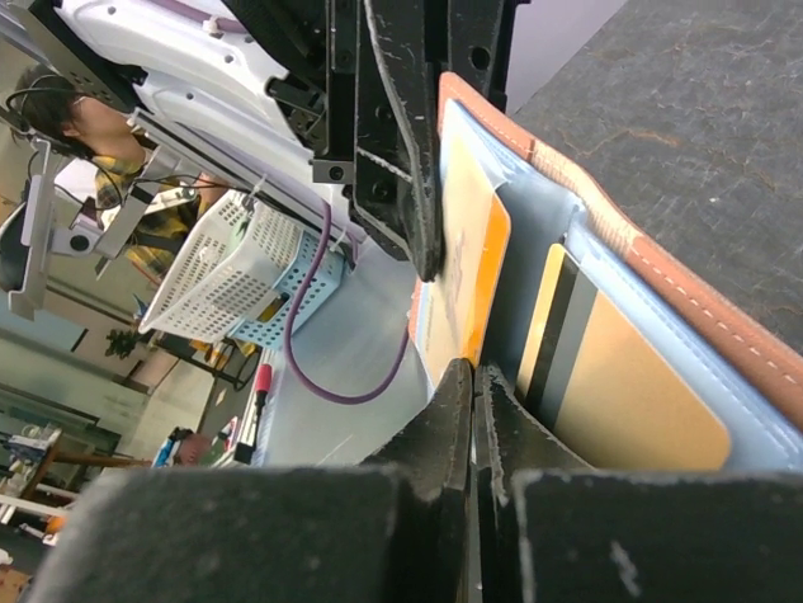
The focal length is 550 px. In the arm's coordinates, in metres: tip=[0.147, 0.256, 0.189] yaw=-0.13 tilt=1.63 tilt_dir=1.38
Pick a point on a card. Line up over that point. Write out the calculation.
Card: at (600, 387)
Where the gripper would land: (766, 549)
Offset right in the image ≈ 0.039 m, after correcting for the viewing angle (in raw pixels, the point is left of the landing spot)
Offset up in the image ≈ -0.029 m, after correcting for the viewing angle (in raw pixels, the point is above the landing spot)
Image right, in the arm's axes = (cos(yaw), sin(yaw)) = (cos(-0.13), sin(-0.13)) = (0.992, -0.130)
Image up, in the arm's axes = (-sin(yaw), cos(yaw)) = (0.130, 0.992)
Move = offset right × image right + offset up × image up = 0.039 × (0.992, -0.130) + (-0.029) × (0.130, 0.992) = (0.035, -0.034) m
Target = tip + move = (0.147, 0.256) + (0.035, -0.034) = (0.182, 0.222) m
Length of the move = √(0.035² + (-0.034)²) = 0.049 m
Lined up before moving (within 0.02 m)? 0.049 ≥ 0.02, so no
